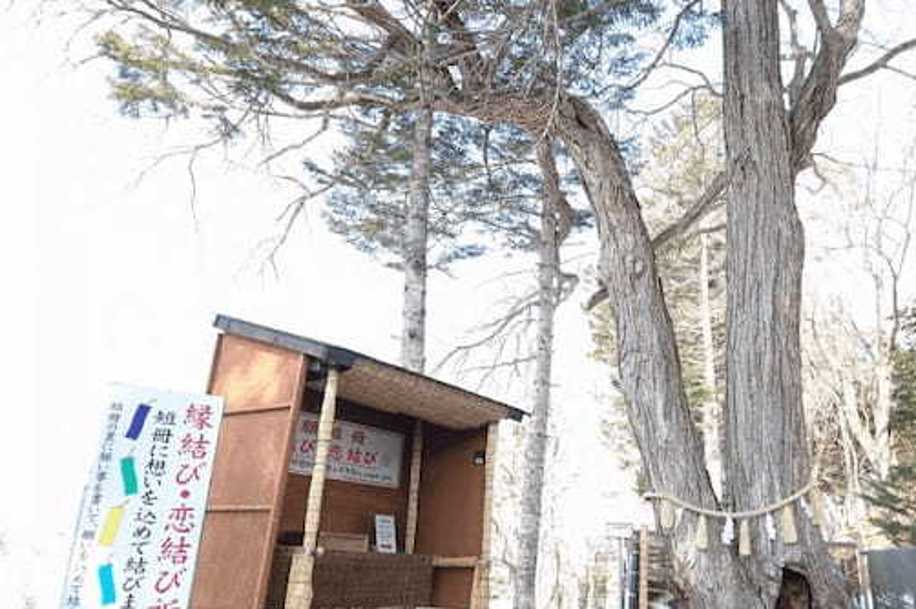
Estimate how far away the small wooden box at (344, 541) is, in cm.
473.4
